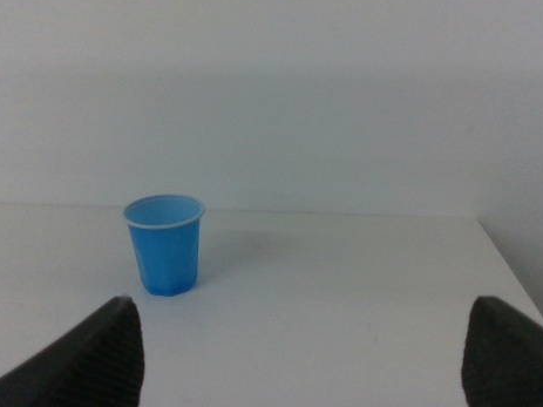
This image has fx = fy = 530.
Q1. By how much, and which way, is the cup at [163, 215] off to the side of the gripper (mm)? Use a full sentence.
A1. The horizontal offset in the image from the tool tip to the cup at [163, 215] is 115mm left.

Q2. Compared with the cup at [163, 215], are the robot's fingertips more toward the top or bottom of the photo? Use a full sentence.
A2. The robot's fingertips are closer to the bottom edge than the cup at [163, 215].

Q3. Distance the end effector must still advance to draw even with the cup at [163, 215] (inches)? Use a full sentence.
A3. The forward offset of the cup at [163, 215] from the gripper's fingertips along the tool axis is 15in.

